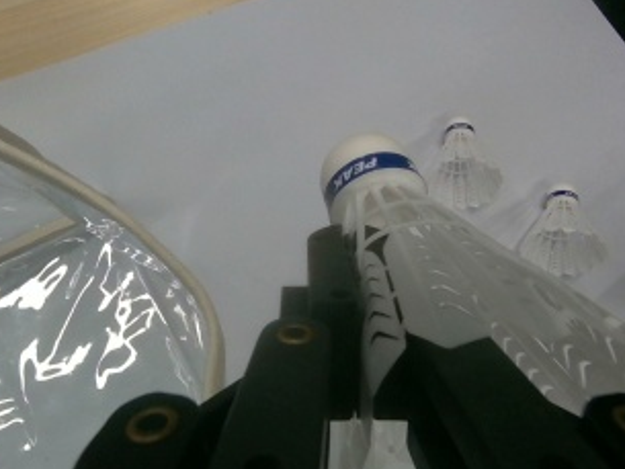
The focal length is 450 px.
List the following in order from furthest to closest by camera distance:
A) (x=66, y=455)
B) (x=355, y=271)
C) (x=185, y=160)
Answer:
(x=185, y=160) → (x=66, y=455) → (x=355, y=271)

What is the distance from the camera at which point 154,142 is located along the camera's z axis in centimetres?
35.3

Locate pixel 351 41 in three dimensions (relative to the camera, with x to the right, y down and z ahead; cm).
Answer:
(3.6, -18.0, 41.6)

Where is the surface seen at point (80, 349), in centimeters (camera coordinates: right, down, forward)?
(-16.1, 8.0, 30.5)

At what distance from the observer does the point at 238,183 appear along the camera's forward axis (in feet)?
1.178

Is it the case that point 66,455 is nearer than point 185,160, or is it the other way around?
point 66,455

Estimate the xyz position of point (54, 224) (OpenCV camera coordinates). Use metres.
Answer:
(-0.187, -0.007, 0.318)

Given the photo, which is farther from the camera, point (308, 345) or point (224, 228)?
point (224, 228)

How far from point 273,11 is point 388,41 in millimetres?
112

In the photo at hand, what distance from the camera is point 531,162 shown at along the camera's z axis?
42.2 cm

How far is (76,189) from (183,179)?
22.1cm

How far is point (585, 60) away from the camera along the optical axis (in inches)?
18.43

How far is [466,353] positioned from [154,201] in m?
0.312

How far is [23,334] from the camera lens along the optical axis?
0.300 m

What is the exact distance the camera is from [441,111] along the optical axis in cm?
41.7

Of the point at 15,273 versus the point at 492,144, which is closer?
the point at 15,273

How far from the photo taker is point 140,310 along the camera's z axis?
1.049 feet

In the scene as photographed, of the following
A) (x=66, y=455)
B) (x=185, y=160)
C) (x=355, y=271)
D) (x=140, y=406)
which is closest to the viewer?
(x=140, y=406)

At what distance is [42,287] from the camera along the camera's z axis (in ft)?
1.016

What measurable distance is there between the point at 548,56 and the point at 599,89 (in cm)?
6.3

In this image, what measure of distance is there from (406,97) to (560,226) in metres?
0.174

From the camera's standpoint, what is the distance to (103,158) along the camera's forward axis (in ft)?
1.118
